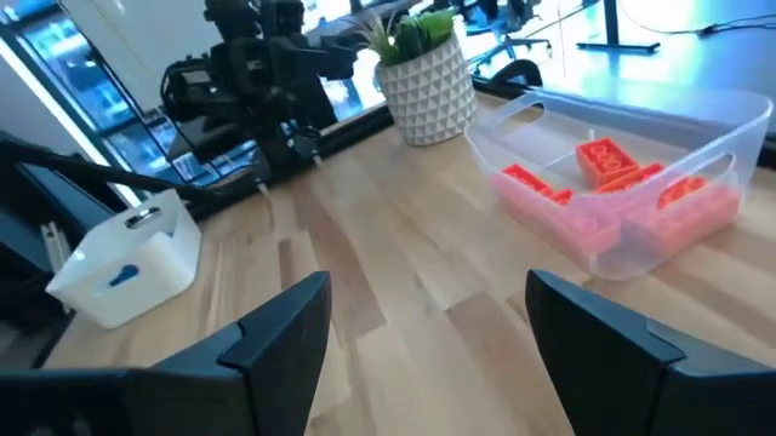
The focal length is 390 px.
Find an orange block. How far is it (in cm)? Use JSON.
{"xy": [604, 162], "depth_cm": 35.8}
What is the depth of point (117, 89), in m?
3.149
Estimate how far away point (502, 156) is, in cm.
49.8
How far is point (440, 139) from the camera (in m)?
0.594
